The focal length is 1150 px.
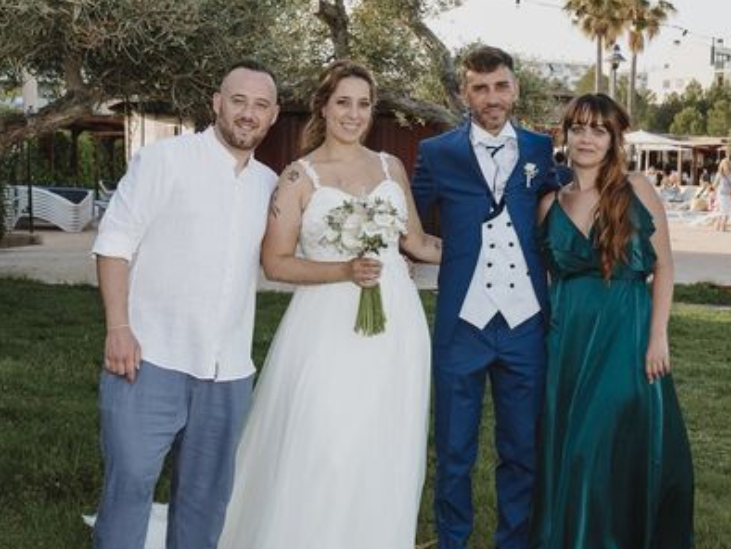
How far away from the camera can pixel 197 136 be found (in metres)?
3.85

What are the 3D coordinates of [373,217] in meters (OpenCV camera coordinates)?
(0.03, -0.20, 4.03)

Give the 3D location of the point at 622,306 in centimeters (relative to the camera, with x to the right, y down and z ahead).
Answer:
(97, 12, 430)

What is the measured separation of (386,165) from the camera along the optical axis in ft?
14.2

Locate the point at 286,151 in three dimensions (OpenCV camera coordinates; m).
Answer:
(-1.29, -2.02, 18.98)

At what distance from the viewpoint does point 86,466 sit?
20.5 ft

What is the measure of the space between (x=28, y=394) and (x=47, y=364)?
0.95 metres

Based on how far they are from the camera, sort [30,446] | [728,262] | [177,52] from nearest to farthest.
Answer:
1. [30,446]
2. [177,52]
3. [728,262]

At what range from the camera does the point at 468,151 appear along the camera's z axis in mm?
4356

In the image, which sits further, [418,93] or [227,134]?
[418,93]

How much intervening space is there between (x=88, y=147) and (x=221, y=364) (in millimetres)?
28931

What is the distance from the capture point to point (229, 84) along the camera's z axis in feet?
12.7

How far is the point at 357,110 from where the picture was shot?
4.16m

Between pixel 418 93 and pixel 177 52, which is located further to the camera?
pixel 418 93

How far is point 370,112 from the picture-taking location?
13.8ft

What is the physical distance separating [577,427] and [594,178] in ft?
3.09

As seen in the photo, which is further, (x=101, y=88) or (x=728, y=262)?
(x=728, y=262)

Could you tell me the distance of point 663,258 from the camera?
4328 mm

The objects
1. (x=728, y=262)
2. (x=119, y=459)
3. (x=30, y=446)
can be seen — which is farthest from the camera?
(x=728, y=262)

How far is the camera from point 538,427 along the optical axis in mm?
4393

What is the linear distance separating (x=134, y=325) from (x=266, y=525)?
874 millimetres

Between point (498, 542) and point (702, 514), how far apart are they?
5.17 ft

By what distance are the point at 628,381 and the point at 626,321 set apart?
8.9 inches
